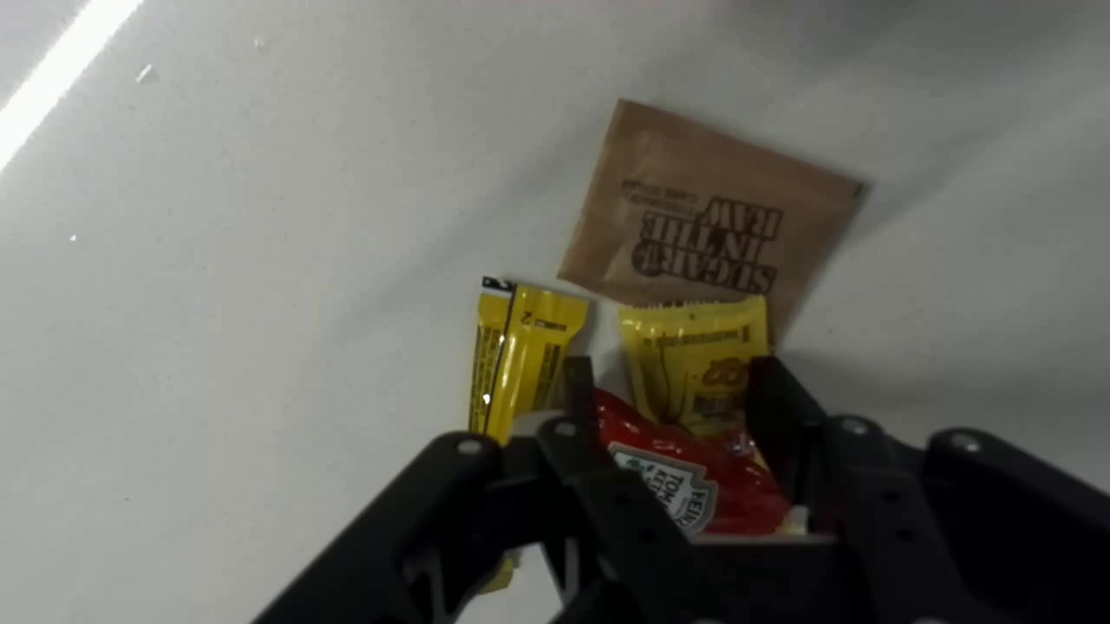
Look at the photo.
The way the yellow sauce package must go, vertically in the frame, to land at the brown sugar packet at 710,209 is up.
the location of the brown sugar packet at 710,209 relative to the red ketchup packet at 737,499, in camera left/right, up/down, forward/back: 1 centimetre to the left, 8 centimetres up and 2 centimetres back
